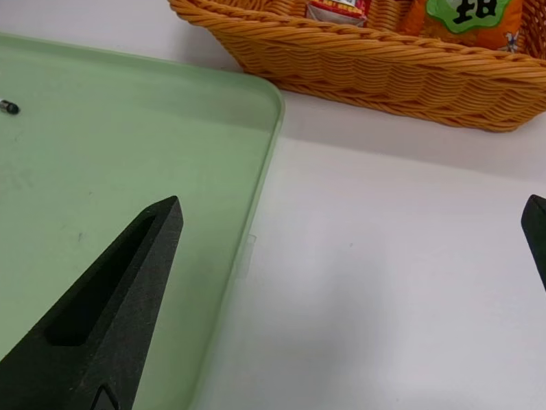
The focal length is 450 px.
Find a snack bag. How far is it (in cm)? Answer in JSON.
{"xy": [465, 12], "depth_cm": 32.5}
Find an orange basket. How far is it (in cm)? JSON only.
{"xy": [422, 77], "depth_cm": 29.2}
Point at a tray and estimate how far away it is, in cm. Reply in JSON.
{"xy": [8, 194], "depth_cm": 30.1}
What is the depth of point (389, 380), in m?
0.26
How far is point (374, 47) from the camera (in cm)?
25.9
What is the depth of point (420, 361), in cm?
26.0
